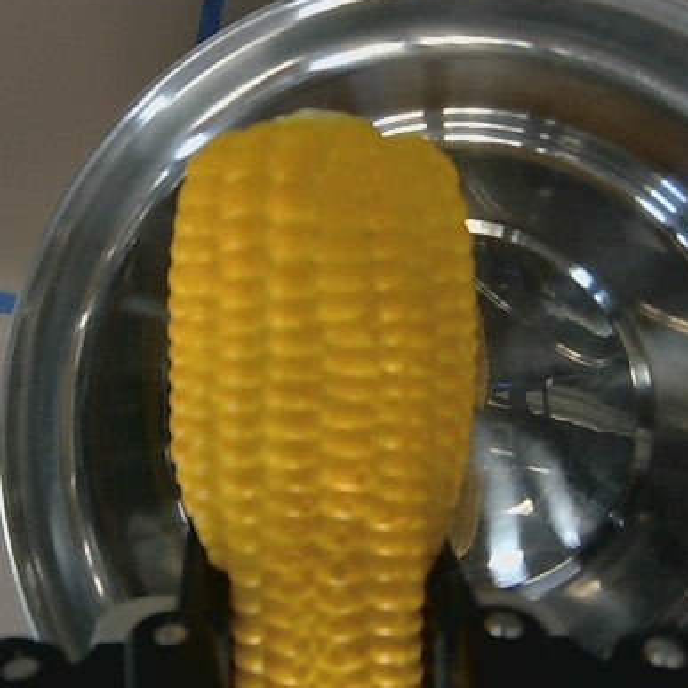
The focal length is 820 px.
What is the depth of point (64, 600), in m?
0.236
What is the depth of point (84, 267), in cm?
25.1
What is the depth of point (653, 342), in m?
0.273
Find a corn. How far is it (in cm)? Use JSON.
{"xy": [322, 331], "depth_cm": 13.1}
